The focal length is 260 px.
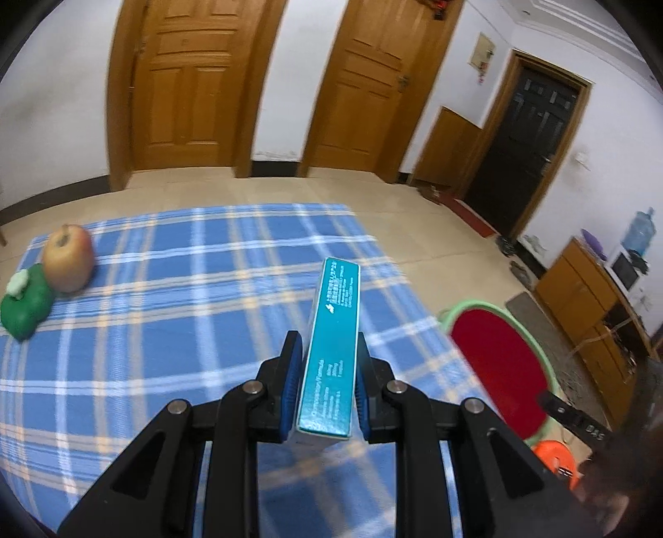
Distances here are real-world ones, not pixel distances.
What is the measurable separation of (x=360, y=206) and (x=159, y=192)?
1328 millimetres

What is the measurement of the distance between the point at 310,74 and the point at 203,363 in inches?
66.08

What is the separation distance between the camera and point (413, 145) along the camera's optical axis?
2006 mm

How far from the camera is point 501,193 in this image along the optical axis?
2.149 metres

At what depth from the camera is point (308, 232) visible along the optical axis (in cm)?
33.9

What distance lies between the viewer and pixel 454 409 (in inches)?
2.69

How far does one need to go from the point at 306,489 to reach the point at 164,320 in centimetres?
17.9

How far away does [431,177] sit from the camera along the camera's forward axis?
2.354 meters

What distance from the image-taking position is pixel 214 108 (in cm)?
131.3

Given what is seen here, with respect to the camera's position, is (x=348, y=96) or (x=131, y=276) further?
(x=348, y=96)

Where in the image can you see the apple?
[68, 258]

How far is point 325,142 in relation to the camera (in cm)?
187.4

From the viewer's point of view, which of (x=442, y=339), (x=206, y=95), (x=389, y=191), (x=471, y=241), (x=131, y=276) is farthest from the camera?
(x=389, y=191)

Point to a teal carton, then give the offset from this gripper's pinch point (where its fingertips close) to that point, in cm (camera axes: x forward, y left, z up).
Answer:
(333,331), offset (-2.8, -0.2, 1.1)

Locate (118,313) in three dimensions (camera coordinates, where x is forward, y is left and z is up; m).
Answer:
(0.175, 0.196, -0.037)

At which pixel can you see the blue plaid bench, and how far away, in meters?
(165, 289), 0.212 meters

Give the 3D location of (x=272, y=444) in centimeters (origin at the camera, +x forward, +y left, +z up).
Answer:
(14.6, 3.9, -12.0)

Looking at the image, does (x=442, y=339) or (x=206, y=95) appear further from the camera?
(x=206, y=95)

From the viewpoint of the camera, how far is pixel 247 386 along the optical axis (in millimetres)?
76

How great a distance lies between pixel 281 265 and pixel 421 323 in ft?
0.558
